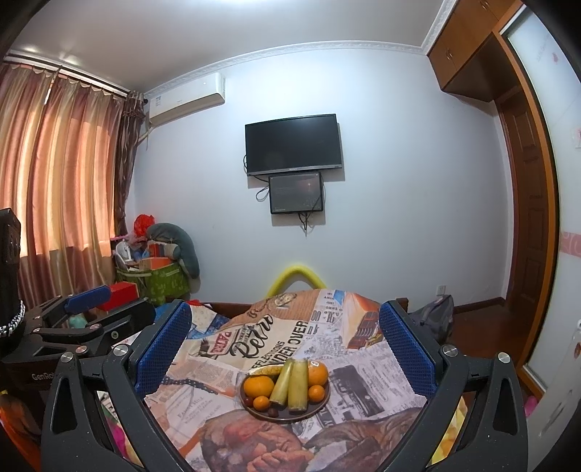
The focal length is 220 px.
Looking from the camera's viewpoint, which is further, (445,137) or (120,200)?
(120,200)

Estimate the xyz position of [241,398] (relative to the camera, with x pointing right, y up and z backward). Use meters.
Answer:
(-0.087, -0.326, -0.377)

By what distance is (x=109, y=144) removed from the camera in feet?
5.099

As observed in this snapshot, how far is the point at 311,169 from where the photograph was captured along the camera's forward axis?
1.575 meters

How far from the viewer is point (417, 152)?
1455mm

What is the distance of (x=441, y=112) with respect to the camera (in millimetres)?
1344

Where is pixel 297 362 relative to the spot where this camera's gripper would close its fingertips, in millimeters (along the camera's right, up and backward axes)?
(26, -206, -274)

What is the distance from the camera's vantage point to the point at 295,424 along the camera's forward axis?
31.3 cm

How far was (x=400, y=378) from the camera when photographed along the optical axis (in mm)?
406

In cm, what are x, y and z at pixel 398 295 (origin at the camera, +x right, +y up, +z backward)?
(93.6, -44.5, -163.1)

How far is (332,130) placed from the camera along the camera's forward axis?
4.925 ft

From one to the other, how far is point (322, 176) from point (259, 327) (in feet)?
4.088

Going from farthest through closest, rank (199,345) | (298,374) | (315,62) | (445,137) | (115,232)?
1. (115,232)
2. (315,62)
3. (445,137)
4. (199,345)
5. (298,374)

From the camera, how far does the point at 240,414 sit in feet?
1.118

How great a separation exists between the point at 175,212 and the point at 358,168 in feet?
5.314

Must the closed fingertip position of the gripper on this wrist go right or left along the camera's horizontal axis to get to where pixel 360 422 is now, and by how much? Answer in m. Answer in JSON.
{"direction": "right", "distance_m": 0.139}

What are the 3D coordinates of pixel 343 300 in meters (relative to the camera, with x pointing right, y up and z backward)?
(0.243, -0.242, -0.870)

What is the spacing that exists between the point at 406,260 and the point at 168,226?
1989 mm

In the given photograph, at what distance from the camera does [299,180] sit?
5.217 ft

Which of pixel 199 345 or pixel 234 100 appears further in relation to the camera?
pixel 234 100

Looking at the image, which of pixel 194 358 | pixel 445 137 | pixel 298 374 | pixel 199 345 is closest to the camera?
pixel 298 374

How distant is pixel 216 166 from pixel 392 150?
1435 millimetres

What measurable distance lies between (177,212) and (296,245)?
1.128 meters

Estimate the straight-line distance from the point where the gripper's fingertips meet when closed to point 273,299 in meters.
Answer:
0.869

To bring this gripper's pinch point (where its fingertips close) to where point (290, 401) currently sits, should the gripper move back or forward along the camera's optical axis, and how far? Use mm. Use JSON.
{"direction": "forward", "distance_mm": 219}

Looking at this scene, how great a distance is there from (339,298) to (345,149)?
3.887 feet

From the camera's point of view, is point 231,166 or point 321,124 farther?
point 231,166
